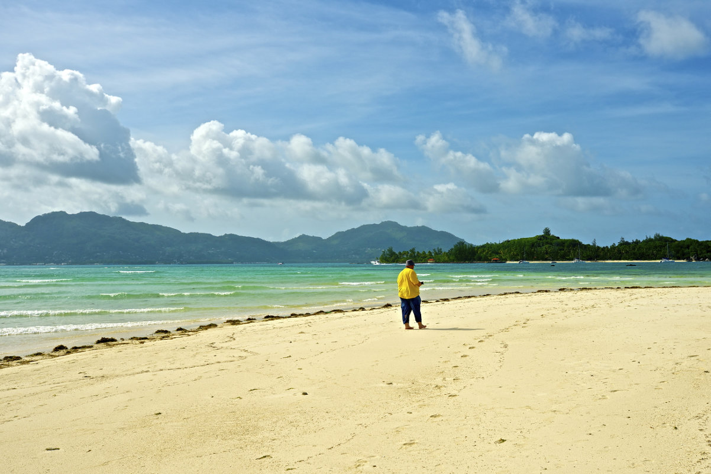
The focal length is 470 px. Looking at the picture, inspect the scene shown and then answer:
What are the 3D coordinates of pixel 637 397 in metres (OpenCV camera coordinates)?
(3.37, 1.92, 5.59)

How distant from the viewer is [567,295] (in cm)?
2320

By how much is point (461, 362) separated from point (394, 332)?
13.1ft

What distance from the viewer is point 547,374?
22.9ft

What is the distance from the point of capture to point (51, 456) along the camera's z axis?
182 inches

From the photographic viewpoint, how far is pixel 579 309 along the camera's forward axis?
15641mm

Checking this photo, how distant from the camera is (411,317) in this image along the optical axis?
50.9ft

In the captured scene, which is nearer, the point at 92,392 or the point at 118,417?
the point at 118,417

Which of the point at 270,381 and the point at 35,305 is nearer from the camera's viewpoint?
the point at 270,381

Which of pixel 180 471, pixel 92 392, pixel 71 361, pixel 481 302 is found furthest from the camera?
pixel 481 302

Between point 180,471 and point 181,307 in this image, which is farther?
point 181,307

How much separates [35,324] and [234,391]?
1446cm

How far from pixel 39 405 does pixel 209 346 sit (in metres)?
4.70

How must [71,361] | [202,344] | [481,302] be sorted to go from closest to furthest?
[71,361]
[202,344]
[481,302]

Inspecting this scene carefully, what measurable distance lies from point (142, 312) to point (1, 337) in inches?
270

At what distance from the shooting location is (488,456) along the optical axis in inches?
163

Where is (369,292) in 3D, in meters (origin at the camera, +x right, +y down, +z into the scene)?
(1.02, 3.89, 33.12)

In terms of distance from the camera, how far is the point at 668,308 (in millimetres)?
15367

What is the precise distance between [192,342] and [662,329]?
1115cm

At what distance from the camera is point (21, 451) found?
15.7 feet

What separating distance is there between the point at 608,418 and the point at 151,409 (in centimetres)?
541

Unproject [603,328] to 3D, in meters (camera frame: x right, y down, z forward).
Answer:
(5.92, 2.19, 11.20)

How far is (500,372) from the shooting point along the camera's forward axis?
23.7ft
